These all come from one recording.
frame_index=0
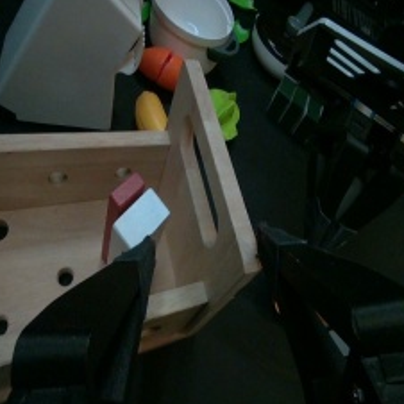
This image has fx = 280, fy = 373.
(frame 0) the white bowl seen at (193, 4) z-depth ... 40.7 cm.
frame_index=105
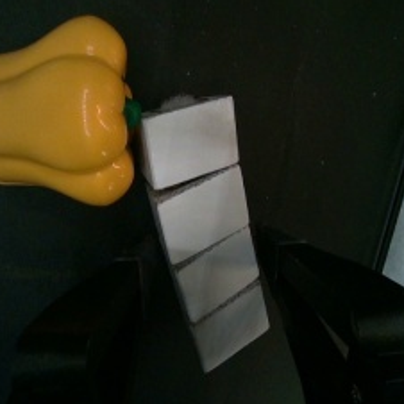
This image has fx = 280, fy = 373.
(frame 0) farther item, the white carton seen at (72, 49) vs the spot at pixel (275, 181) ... The spot at pixel (275, 181).
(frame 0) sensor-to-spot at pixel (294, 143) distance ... 40.2 cm.
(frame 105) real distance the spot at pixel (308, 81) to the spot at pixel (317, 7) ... 3.1 cm.
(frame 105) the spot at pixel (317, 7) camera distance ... 16.2 cm.
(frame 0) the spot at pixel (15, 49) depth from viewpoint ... 24.5 cm.
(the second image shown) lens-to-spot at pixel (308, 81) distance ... 17.1 cm.
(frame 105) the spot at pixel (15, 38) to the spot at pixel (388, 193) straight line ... 25.0 cm.
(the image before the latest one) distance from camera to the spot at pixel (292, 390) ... 26.8 cm.
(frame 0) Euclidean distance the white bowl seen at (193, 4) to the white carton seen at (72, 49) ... 22.4 cm.
